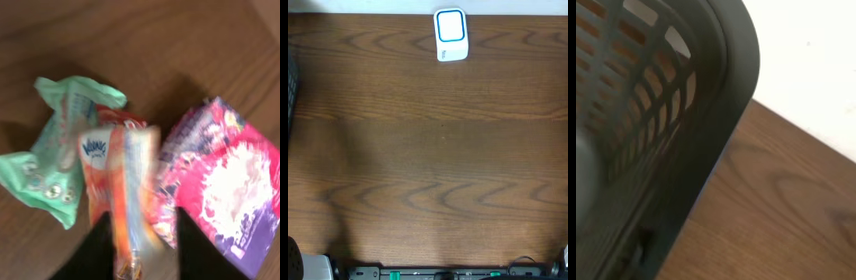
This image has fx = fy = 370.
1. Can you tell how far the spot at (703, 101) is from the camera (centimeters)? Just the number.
19.8
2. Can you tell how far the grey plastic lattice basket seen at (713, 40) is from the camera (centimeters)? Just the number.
21.0
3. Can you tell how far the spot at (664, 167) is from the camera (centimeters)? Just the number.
17.6
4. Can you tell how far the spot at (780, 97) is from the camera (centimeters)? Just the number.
56.4
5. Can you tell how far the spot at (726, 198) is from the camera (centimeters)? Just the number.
49.4
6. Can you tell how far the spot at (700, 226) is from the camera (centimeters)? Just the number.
46.2
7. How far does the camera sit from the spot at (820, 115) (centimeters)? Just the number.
56.3
